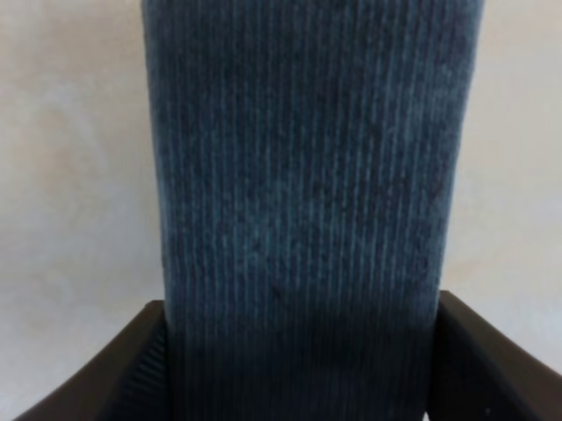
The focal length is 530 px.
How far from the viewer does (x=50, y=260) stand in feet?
0.701

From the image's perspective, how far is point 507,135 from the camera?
0.196 m

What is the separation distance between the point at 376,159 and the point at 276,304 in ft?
0.113

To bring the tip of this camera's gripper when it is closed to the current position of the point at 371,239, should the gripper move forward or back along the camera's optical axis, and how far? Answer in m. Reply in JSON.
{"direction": "back", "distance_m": 0.021}

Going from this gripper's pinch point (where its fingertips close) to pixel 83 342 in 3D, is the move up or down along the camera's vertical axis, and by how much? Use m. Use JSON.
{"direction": "down", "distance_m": 0.026}

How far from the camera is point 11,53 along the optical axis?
0.643 feet

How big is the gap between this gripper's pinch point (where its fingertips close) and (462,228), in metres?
0.109

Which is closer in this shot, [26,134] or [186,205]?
[186,205]

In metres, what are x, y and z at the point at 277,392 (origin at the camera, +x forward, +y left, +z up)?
(0.110, 0.001, -0.037)

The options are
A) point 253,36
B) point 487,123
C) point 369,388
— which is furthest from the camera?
point 487,123

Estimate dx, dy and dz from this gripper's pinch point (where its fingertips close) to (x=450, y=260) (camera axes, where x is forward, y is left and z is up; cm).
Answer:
(8.8, -6.1, 0.9)

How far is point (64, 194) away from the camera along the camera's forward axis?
0.207 metres

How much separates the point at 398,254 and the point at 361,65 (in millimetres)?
35

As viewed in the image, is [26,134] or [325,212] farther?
[26,134]

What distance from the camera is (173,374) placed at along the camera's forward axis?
4.21 inches

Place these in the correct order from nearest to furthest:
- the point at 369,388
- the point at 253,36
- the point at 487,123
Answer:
the point at 253,36
the point at 369,388
the point at 487,123

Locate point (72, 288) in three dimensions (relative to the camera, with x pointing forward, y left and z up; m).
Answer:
(0.216, 0.084, -0.031)

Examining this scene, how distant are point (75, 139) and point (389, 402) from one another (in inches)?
5.95

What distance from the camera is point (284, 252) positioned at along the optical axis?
0.330 feet

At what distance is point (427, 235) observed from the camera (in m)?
0.099

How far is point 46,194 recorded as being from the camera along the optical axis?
20.7 cm

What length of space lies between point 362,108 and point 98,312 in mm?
165

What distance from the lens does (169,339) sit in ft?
0.345

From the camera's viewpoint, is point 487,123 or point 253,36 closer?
point 253,36

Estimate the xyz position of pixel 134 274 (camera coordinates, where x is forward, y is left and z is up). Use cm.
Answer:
(21.4, 5.9, -2.5)

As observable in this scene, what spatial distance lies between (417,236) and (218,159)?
0.128 feet

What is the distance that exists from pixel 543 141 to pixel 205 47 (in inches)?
5.95
